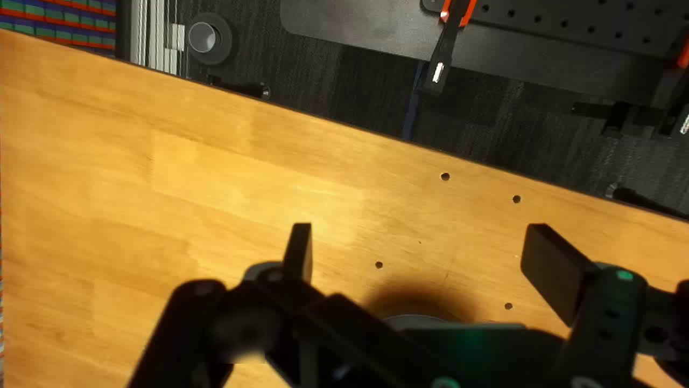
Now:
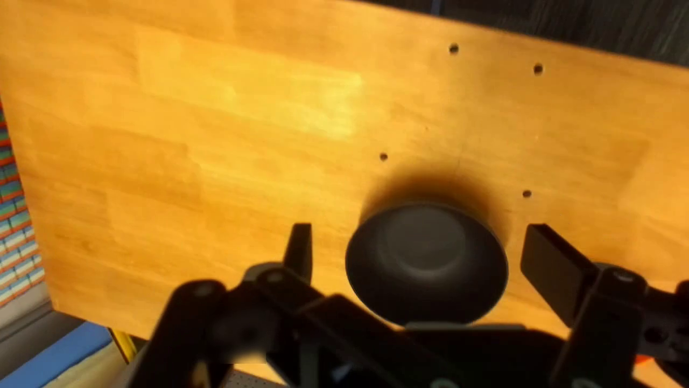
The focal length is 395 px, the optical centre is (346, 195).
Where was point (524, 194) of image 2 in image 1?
[506, 306]
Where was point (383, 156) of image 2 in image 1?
[378, 264]
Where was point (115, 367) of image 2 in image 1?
out of view
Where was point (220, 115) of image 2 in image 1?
[226, 217]
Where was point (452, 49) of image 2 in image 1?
[444, 177]
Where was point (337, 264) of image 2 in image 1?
hidden
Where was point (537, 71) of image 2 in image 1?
[516, 201]
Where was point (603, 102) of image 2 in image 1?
[572, 230]
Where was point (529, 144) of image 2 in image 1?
[510, 261]
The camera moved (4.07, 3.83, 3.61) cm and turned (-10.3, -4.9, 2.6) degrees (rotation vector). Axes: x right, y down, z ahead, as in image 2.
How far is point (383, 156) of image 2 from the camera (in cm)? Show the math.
Same point in image 1: (378, 264)
Lens distortion: small
Corrected for the turn = (378, 264) rotated by (10.3, 4.9, -2.6) degrees = (413, 190)
Shift in y = 190 - 156 = 34 px
Pixels from centre = 190 - 195 = -5 px
Depth = (focal length * move down - pixels from centre * move ahead) / shift = (395 * 3.83 - (-5) * 3.61) / 34 = (1512.85 - (-18.05)) / 34 = 1530.9 / 34 = 45.0 cm
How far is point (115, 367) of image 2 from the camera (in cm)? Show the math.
Same point in image 1: out of view, so can't triangulate
Estimated depth: about 135.1 cm
